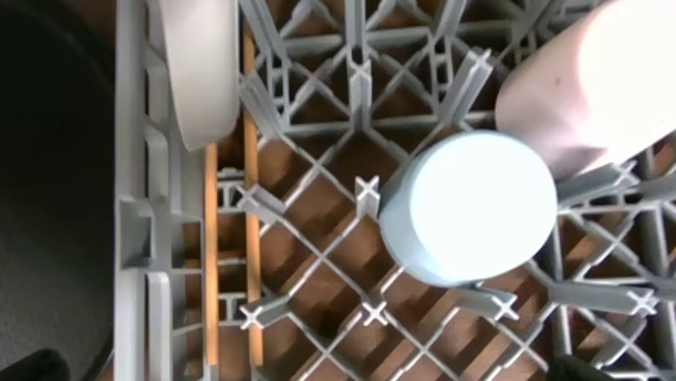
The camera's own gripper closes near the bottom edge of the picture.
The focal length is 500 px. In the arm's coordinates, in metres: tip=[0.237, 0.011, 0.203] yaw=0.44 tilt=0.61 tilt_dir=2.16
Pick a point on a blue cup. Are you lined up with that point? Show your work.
Blue cup: at (468, 210)
Where the gripper would land if it went straight down: (340, 313)
Error right in the image ≈ 0.053 m
Error up in the image ≈ 0.046 m
Image right, in the arm's axes = (cos(yaw), sin(yaw)) = (cos(0.44), sin(0.44)) = (0.905, 0.426)
Image up, in the arm's axes = (-sin(yaw), cos(yaw)) = (-0.426, 0.905)
Move = error right × image right + error up × image up = 0.053 × (0.905, 0.426) + 0.046 × (-0.426, 0.905) = (0.028, 0.064) m
Target = tip + move = (0.237, 0.011) + (0.028, 0.064) = (0.265, 0.075) m
Distance to move = √(0.028² + 0.064²) = 0.070 m
Lined up (within 0.02 m)? 0.070 ≥ 0.02, so no
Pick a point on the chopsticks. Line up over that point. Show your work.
Chopsticks: at (253, 259)
Where the gripper would land if it went straight down: (340, 313)
Error right in the image ≈ -0.050 m
Error up in the image ≈ 0.031 m
Image right, in the arm's axes = (cos(yaw), sin(yaw)) = (cos(0.44), sin(0.44)) = (0.905, 0.426)
Image up, in the arm's axes = (-sin(yaw), cos(yaw)) = (-0.426, 0.905)
Move = error right × image right + error up × image up = -0.050 × (0.905, 0.426) + 0.031 × (-0.426, 0.905) = (-0.058, 0.007) m
Target = tip + move = (0.237, 0.011) + (-0.058, 0.007) = (0.179, 0.018) m
Distance to move = √((-0.058)² + 0.007²) = 0.058 m
Lined up before moving (within 0.02 m)? 0.058 ≥ 0.02, so no
